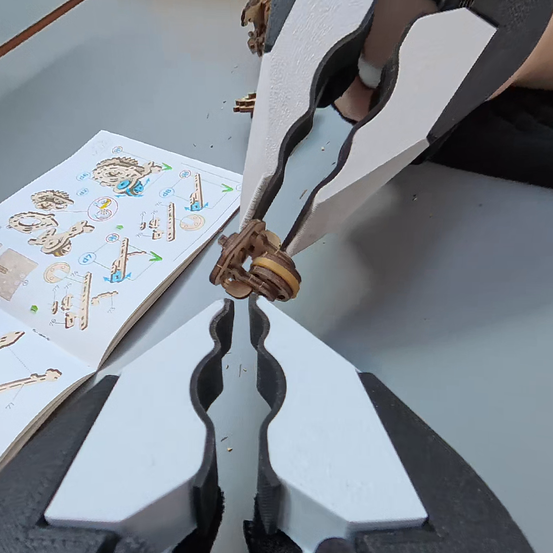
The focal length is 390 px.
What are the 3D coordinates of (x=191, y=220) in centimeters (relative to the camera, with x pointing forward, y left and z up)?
(24.3, 5.3, 3.1)

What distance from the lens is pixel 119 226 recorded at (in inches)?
9.46

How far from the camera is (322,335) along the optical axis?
0.191m

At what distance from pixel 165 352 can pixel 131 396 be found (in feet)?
0.059

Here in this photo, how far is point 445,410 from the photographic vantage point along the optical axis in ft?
0.542

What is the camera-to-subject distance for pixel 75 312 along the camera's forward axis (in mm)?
196

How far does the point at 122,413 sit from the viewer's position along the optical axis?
0.079 metres

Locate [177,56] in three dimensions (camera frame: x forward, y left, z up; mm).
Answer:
(381, 92, 191)

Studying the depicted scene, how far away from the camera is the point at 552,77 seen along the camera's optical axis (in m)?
0.252

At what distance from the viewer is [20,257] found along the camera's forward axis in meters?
0.221

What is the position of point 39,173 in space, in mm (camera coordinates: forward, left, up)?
(283, 173, 71)

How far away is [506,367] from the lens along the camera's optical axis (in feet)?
0.582

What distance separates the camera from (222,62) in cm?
36.8
